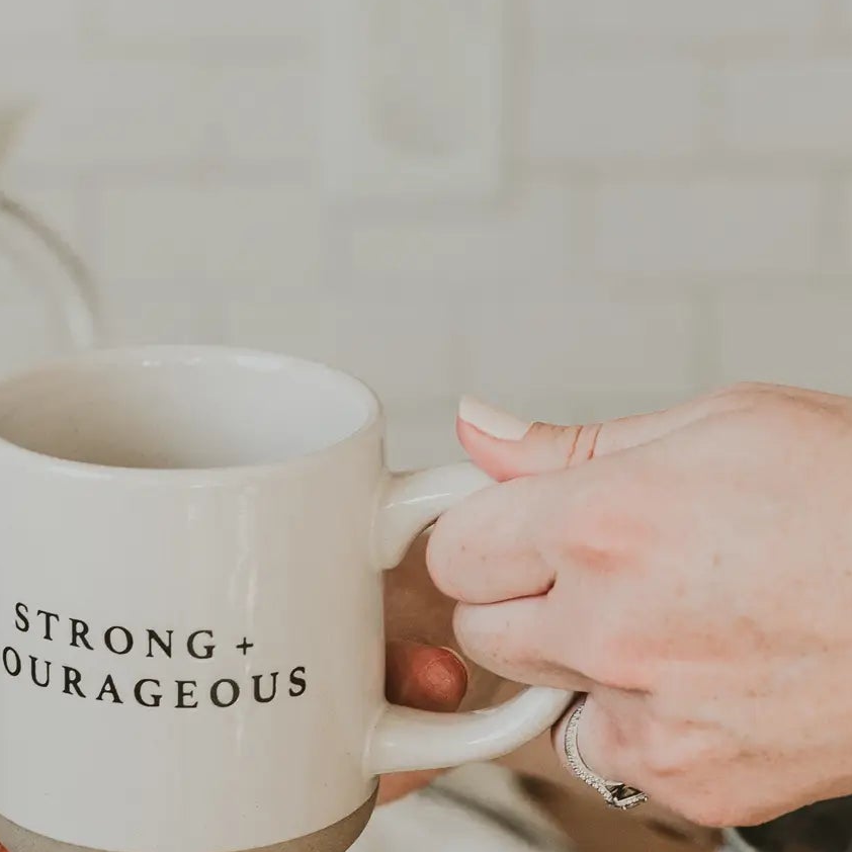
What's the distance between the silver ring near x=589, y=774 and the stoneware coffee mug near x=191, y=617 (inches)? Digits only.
3.8

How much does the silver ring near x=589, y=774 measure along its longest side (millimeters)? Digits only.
23

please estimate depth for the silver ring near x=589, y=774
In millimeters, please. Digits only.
550

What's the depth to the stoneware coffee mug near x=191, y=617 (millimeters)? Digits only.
504

